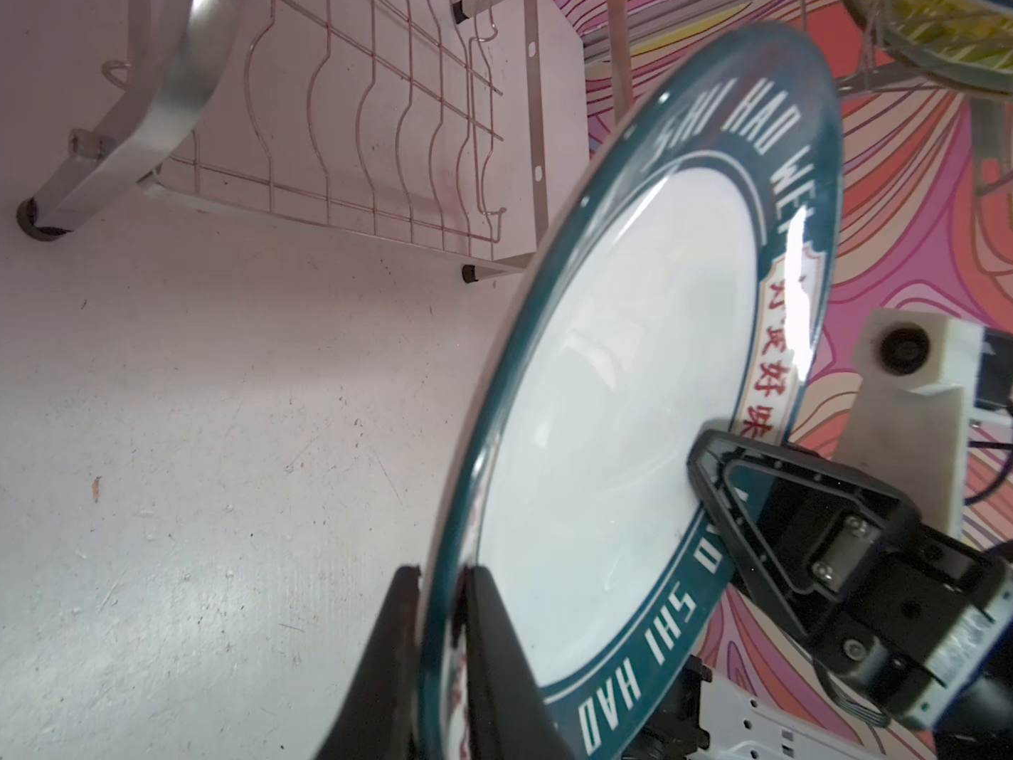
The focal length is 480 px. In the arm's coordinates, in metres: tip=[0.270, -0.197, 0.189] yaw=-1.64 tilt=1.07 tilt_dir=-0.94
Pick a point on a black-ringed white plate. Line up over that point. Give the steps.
Black-ringed white plate: at (661, 328)
Spot straight below the gripper: (84, 497)
Offset right in the picture ≈ 0.071 m
Offset up in the picture ≈ 0.056 m
Picture right, in the arm's axes = (cos(yaw), sin(yaw)) = (cos(-1.64), sin(-1.64)) = (-0.069, -0.998)
Picture up, in the arm's axes = (-sin(yaw), cos(yaw)) = (0.998, -0.069)
Move = offset right · picture right + offset up · picture up = 0.071 · (-0.069, -0.998) + 0.056 · (0.998, -0.069) = (0.051, -0.075) m
Target = tip + move = (0.270, -0.197) + (0.051, -0.075) = (0.321, -0.272) m
Length of the move = √(0.051² + (-0.075)²) = 0.091 m
Lined up before moving (within 0.02 m)? 0.091 ≥ 0.02, so no
